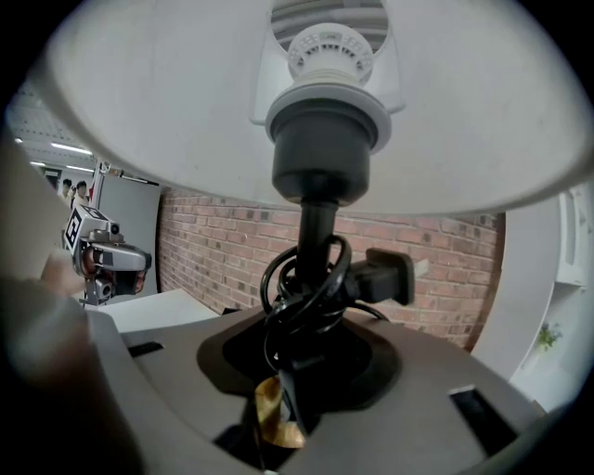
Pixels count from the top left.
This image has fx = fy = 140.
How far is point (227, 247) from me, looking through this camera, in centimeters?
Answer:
67.1 centimeters.
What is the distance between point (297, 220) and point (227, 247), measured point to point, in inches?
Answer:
15.6 inches.
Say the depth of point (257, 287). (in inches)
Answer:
24.3 inches.
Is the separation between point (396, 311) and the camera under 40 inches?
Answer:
Yes.
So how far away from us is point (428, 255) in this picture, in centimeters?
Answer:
40.2 centimeters.
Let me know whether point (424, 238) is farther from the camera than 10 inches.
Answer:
Yes.
